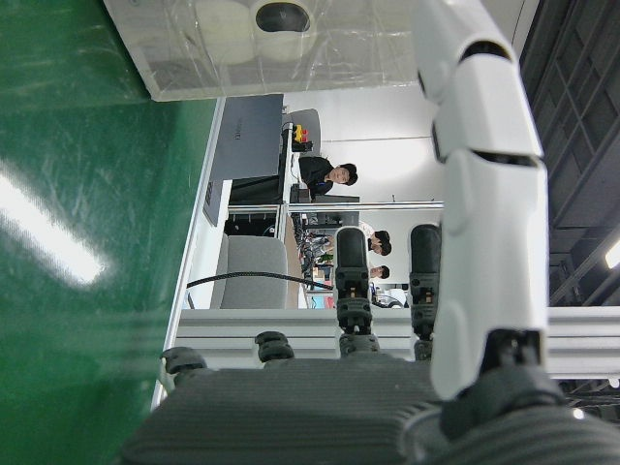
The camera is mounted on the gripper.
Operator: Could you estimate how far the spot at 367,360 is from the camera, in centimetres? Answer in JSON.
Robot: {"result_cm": 10.0}
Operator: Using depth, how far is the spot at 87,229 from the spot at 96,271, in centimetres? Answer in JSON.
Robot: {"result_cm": 2.2}
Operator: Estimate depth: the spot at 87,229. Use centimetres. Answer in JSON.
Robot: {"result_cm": 21.6}
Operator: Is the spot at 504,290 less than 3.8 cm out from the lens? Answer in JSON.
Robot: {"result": false}
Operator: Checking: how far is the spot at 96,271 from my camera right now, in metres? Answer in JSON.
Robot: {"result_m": 0.222}
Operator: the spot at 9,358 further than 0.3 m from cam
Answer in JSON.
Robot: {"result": false}
